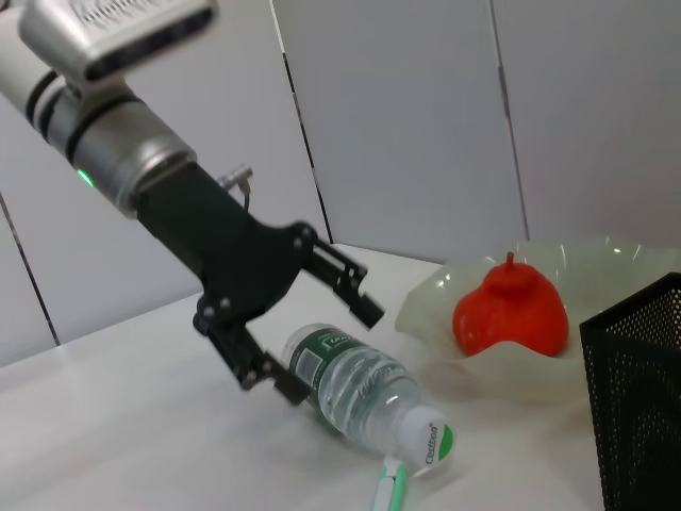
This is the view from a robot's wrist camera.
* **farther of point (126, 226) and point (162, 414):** point (126, 226)
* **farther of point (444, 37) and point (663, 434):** point (444, 37)
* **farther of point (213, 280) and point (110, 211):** point (110, 211)
